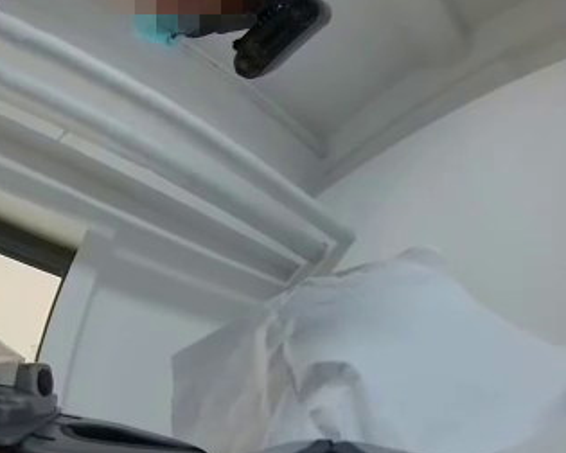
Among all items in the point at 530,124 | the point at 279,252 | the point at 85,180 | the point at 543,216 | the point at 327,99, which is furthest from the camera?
the point at 327,99

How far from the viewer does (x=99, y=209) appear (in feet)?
3.740

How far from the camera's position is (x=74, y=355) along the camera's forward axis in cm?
84.8

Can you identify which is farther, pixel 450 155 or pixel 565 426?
pixel 450 155

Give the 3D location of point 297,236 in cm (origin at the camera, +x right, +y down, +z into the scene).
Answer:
(6.9, 4.6, 135.3)

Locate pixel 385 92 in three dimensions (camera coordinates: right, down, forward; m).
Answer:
(0.754, -1.084, 2.064)

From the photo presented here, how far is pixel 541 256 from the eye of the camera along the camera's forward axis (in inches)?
23.71

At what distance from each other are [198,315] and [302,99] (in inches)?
71.60

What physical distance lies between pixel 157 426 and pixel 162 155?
1064 millimetres

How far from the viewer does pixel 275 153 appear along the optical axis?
2.062m

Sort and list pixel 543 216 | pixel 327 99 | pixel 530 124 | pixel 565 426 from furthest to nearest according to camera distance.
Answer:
pixel 327 99 → pixel 530 124 → pixel 543 216 → pixel 565 426

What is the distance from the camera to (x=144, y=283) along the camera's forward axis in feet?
3.824

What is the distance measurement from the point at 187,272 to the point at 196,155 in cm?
56.0

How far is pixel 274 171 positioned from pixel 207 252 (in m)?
0.570

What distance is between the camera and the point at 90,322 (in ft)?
3.110

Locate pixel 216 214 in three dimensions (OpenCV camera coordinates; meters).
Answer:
(-0.306, -0.059, 1.295)

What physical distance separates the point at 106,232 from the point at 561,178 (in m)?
1.746

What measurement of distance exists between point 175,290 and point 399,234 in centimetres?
105.1

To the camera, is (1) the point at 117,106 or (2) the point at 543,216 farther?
(1) the point at 117,106

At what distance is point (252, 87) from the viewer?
215.8cm

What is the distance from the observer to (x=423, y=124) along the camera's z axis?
143.7 cm

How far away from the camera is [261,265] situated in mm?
1572

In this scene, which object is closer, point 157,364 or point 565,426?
point 565,426
